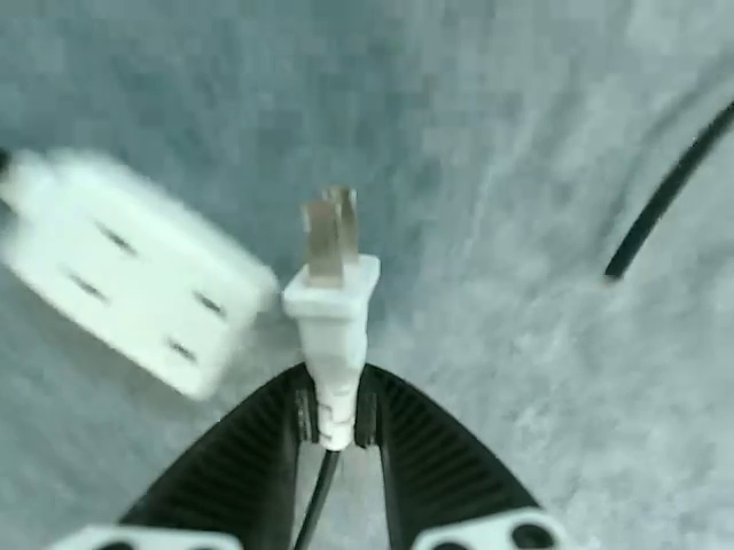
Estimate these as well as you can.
Compute the depth of the socket block at pixel (125, 269) in camera coordinates.
a: 4.8 cm
b: 2.2 cm
c: 10.5 cm
d: 22.7 cm
c: 10.5 cm
Of the spot at (520, 354) and the plug at pixel (332, 315), which is a longer way from the camera?
a: the plug at pixel (332, 315)
b: the spot at (520, 354)
b: the spot at (520, 354)
How far back from the lens is the spot at (290, 359)?
a: 13.0 cm
b: 9.0 cm
a: 13.0 cm
For this image, determine the depth of the spot at (531, 500).
a: 8.2 cm
b: 44.2 cm
c: 14.4 cm
d: 25.2 cm
a: 8.2 cm
Is the spot at (197, 138) nearer to the camera than the spot at (539, 487), or the other way round?
a: the spot at (197, 138)
b: the spot at (539, 487)
a: the spot at (197, 138)
Camera distance of the spot at (198, 119)?
a: 18.1 cm
b: 11.4 cm
c: 4.5 cm
d: 7.2 cm
b: 11.4 cm
Kindly provide the distance between the socket block at pixel (125, 269) and the spot at (531, 500).
a: 18.8 cm
b: 8.7 cm
b: 8.7 cm
Depth of the spot at (247, 242) from the viewer?
a: 12.2 cm
b: 22.8 cm
a: 12.2 cm
